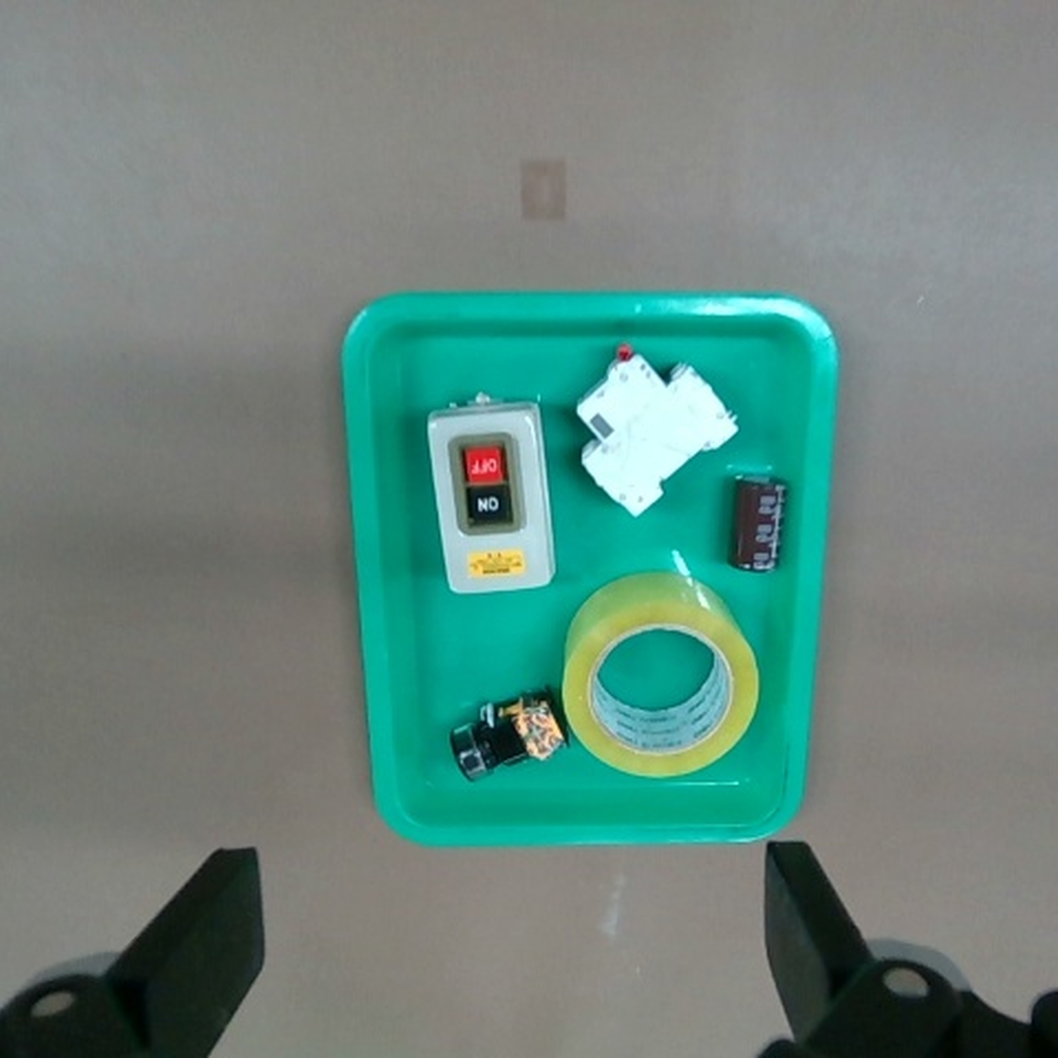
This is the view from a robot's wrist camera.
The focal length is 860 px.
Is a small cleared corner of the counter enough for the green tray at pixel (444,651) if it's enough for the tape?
no
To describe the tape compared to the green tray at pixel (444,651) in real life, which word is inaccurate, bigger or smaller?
bigger
